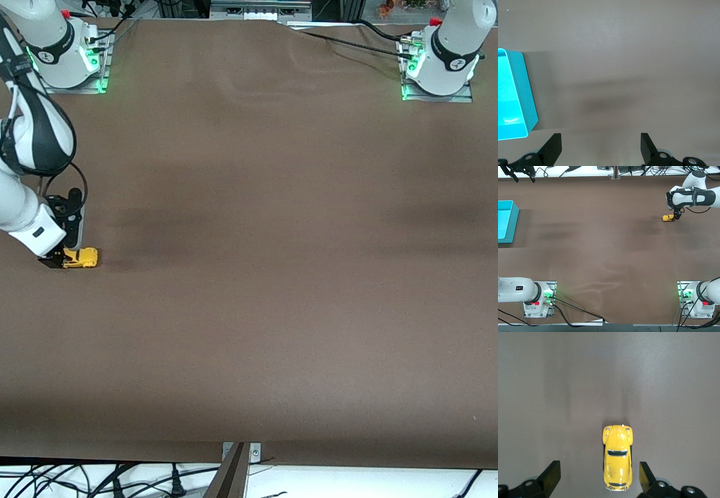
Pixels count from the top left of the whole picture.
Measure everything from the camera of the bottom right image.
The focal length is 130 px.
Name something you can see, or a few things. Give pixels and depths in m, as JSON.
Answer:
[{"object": "car", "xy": [617, 462], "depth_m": 0.193}]

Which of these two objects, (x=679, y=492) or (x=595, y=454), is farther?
(x=595, y=454)

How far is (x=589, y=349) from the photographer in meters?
0.22

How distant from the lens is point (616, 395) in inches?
8.72

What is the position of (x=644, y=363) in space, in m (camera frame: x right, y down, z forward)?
(0.056, -0.083, 0.214)

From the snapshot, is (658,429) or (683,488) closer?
(683,488)

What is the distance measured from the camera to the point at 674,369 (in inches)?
8.32

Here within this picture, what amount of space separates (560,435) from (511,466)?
0.11 m

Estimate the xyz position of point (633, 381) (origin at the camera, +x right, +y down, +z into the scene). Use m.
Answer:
(0.038, -0.056, 0.218)

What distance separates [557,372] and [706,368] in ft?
0.79

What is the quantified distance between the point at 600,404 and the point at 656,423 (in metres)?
0.10

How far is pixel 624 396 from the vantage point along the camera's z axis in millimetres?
221

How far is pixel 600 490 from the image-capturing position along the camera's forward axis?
0.777 feet

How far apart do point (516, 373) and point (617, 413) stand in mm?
189

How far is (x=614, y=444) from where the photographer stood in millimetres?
199

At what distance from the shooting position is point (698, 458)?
0.720 ft

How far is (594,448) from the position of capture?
23.2cm
